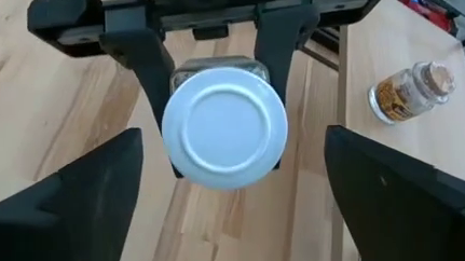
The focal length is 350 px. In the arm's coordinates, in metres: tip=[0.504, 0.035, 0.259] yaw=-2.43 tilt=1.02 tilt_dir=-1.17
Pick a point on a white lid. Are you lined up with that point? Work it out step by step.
White lid: at (223, 115)
Going straight down, the gripper lands at: (213, 160)
Error right in the picture: about 0.000 m
Error up in the picture: about 0.013 m
Picture right, in the arm's axes = (cos(yaw), sin(yaw)) = (cos(-2.43), sin(-2.43)) = (-0.757, -0.653)
Picture up, in the arm's axes = (-sin(yaw), cos(yaw)) = (0.653, -0.757)
Move = error right * picture right + error up * picture up = 0.000 * (-0.757, -0.653) + 0.013 * (0.653, -0.757) = (0.008, -0.010) m
Target = tip + move = (0.504, 0.035) + (0.008, -0.010) = (0.512, 0.025) m
Distance to move = sqrt(0.008^2 + (-0.010)^2) = 0.013 m
Lined up (within 0.02 m)? 0.013 < 0.02, so yes
